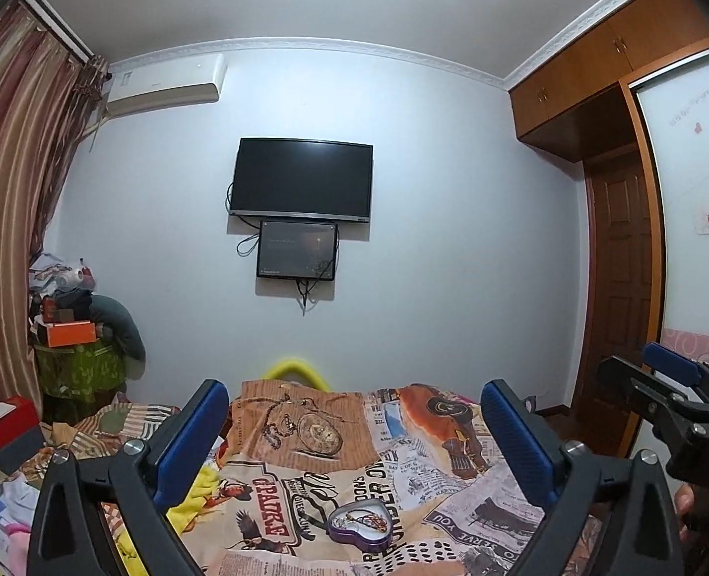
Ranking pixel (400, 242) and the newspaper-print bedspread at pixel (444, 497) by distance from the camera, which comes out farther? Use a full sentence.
Between pixel (400, 242) and the newspaper-print bedspread at pixel (444, 497), the more distant from the lens is pixel (400, 242).

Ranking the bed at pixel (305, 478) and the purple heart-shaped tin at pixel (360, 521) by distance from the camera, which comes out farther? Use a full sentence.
Between the bed at pixel (305, 478) and the purple heart-shaped tin at pixel (360, 521), the more distant from the lens is the bed.

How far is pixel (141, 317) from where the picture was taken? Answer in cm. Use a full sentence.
From where the picture was taken, pixel (141, 317) is about 143.5 centimetres away.

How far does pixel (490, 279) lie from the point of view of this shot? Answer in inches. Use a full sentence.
From the lens, pixel (490, 279) is about 69.4 inches away.

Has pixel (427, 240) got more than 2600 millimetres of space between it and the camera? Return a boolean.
false

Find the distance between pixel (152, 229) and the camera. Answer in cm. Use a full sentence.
Pixel (152, 229) appears at a camera distance of 144.0 centimetres.

